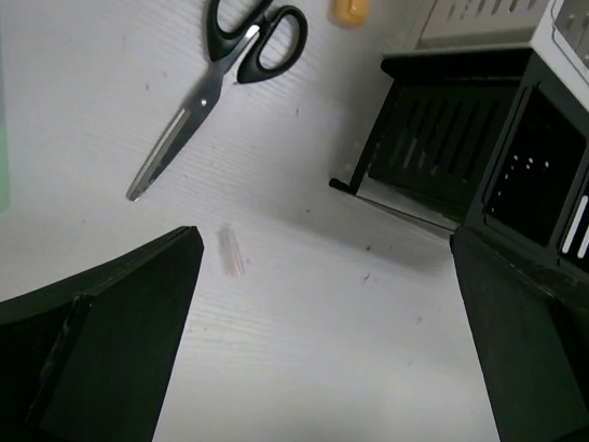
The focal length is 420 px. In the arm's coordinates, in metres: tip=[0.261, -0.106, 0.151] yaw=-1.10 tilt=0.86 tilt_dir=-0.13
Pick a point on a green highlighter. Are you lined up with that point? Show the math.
Green highlighter: pixel (0, 131)
Going straight down, the gripper lands at: (208, 175)
Offset right in the image ≈ -0.100 m
Offset up in the image ≈ 0.033 m
Image right, in the arm's axes = (cos(yaw), sin(yaw)) = (cos(-1.10), sin(-1.10)) = (0.454, -0.891)
Image up, in the arm's axes = (-sin(yaw), cos(yaw)) = (0.891, 0.454)
Move = offset right × image right + offset up × image up = -0.100 × (0.454, -0.891) + 0.033 × (0.891, 0.454) = (-0.016, 0.104) m
Target = tip + move = (0.261, -0.106) + (-0.016, 0.104) = (0.245, -0.002) m
Distance to move = √((-0.016)² + 0.104²) = 0.105 m
Lined up (within 0.02 m)? 0.105 ≥ 0.02, so no
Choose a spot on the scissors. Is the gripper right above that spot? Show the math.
Scissors: pixel (225, 44)
Going straight down, the gripper lands at: (208, 175)
Offset right in the image ≈ 0.013 m
Offset up in the image ≈ 0.079 m
Image right, in the arm's axes = (cos(yaw), sin(yaw)) = (cos(-1.10), sin(-1.10)) = (0.454, -0.891)
Image up, in the arm's axes = (-sin(yaw), cos(yaw)) = (0.891, 0.454)
Move = offset right × image right + offset up × image up = 0.013 × (0.454, -0.891) + 0.079 × (0.891, 0.454) = (0.076, 0.024) m
Target = tip + move = (0.261, -0.106) + (0.076, 0.024) = (0.337, -0.082) m
Distance to move = √(0.076² + 0.024²) = 0.080 m
Lined up (within 0.02 m)? 0.080 ≥ 0.02, so no
